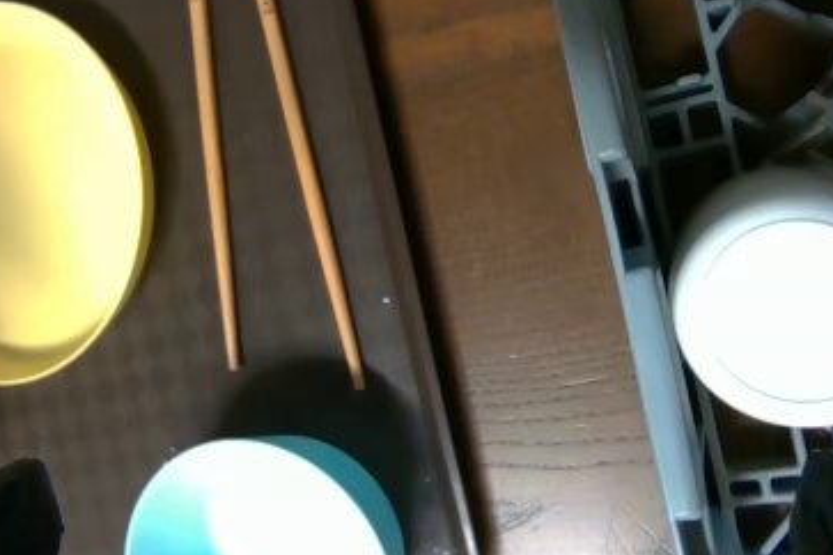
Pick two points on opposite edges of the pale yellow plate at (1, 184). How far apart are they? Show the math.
Real size ≈ 18.5 cm
Opposite edges: (2, 3), (2, 384)
Size in the image = 384 − 3 = 381 px
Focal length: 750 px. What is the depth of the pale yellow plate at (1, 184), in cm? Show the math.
Depth = focal length × real size ÷ size in the image = 750 × 18.5 ÷ 381 = 36.4 cm
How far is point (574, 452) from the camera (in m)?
0.294
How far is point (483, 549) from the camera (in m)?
0.307
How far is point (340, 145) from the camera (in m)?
0.318
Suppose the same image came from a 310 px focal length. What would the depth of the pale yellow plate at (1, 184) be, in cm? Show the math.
Depth = focal length × real size ÷ size in the image = 310 × 18.5 ÷ 381 = 15.1 cm
